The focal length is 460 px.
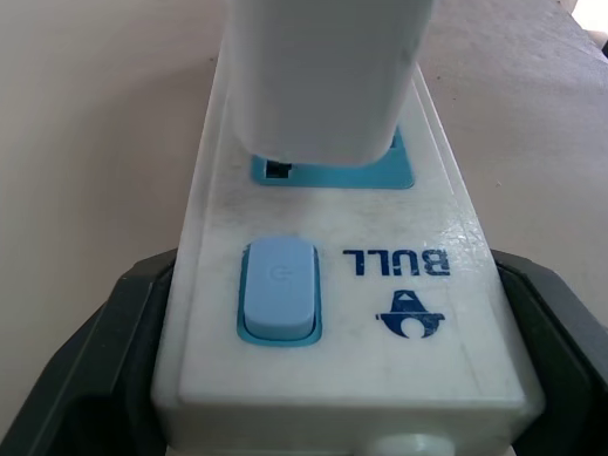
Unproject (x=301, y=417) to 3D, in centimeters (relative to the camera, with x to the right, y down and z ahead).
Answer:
(0.0, 2.8, 6.8)

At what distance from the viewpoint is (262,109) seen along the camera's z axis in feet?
0.229

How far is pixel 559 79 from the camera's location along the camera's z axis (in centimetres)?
19.6

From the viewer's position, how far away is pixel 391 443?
0.232 ft

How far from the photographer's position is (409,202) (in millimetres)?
94

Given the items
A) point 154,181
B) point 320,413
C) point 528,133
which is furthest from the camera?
point 528,133

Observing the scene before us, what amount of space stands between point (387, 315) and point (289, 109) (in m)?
0.037

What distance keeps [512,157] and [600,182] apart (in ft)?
0.091

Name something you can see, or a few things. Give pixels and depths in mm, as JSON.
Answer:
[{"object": "white charger", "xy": [327, 50], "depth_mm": 61}, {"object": "blue socket panel", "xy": [397, 169], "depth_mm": 102}, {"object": "switch", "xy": [279, 290], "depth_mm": 74}]

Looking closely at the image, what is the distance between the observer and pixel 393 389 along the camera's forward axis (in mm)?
68

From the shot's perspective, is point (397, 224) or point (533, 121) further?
point (533, 121)

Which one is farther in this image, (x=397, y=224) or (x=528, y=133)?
(x=528, y=133)

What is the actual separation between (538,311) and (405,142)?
0.166 ft

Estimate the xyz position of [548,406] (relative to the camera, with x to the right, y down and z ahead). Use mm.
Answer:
(35, 26, 68)

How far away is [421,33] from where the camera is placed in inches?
2.46

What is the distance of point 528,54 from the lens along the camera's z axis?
209mm

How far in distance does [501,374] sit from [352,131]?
4.4cm

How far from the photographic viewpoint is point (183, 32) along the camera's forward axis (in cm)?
20.0
